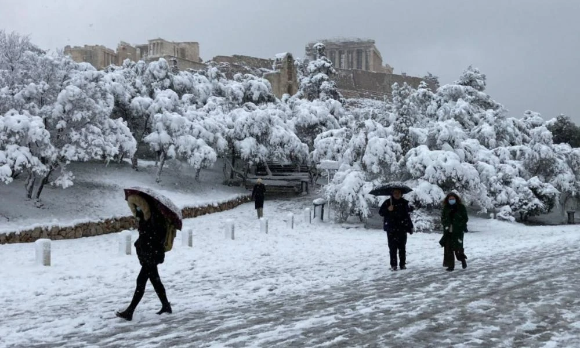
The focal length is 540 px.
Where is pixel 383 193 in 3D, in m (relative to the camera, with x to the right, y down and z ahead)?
(2.26, 0.47, 12.95)

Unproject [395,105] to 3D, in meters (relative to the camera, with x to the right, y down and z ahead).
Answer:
(4.94, -3.22, 25.22)

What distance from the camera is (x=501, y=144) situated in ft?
115

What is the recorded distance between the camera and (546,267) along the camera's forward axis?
454 inches

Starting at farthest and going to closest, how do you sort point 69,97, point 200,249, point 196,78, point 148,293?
1. point 196,78
2. point 69,97
3. point 200,249
4. point 148,293

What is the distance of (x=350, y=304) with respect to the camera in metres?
7.48

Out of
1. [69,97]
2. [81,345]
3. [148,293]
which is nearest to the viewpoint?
[81,345]

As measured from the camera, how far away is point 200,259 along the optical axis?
1316cm

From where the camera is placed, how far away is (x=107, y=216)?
65.0 ft

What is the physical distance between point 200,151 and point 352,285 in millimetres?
19647

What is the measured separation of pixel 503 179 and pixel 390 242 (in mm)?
21497

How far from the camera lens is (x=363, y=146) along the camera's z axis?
2384 cm

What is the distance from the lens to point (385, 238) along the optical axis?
18578 millimetres

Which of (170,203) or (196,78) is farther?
(196,78)

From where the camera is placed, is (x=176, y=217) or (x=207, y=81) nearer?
(x=176, y=217)

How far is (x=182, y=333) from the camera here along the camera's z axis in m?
5.96

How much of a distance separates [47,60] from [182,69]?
45.1m

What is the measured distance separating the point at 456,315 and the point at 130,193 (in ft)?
14.2

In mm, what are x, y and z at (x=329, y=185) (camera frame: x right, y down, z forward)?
(1741, 503, 23906)

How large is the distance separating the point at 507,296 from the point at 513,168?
942 inches

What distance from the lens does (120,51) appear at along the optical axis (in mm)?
77375

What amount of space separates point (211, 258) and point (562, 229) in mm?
17887

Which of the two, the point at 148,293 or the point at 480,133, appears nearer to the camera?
the point at 148,293
